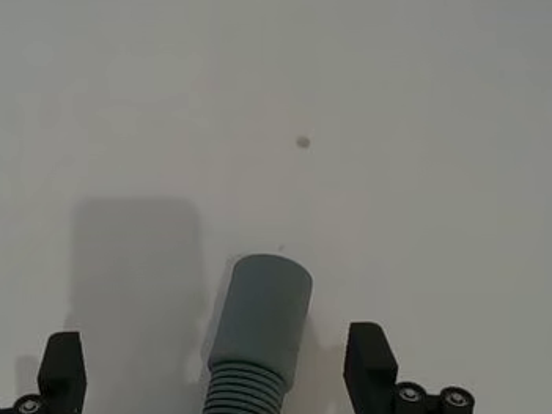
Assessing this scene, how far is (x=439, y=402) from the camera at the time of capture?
0.15 meters

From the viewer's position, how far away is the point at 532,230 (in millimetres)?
258

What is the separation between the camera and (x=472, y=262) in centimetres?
24.7

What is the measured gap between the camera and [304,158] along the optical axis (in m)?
0.26

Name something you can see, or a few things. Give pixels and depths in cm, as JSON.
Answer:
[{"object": "grey cuff", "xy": [261, 296], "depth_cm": 19.9}]

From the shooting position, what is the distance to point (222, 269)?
233mm

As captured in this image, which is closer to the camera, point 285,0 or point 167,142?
point 167,142

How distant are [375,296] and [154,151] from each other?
0.350 feet

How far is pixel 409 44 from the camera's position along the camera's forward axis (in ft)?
1.00

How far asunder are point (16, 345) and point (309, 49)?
7.27 inches

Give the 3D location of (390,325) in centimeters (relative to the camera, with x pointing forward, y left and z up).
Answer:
(22.9, -4.1, -4.3)

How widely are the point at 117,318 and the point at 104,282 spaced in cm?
1.6

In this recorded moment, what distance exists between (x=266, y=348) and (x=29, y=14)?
208 mm

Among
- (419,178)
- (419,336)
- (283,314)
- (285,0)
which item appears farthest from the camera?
(285,0)

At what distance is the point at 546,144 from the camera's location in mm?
282

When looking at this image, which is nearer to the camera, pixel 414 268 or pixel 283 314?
pixel 283 314

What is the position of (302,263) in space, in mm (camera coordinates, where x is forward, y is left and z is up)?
(238, -10, -22)

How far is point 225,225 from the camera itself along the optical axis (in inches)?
9.57
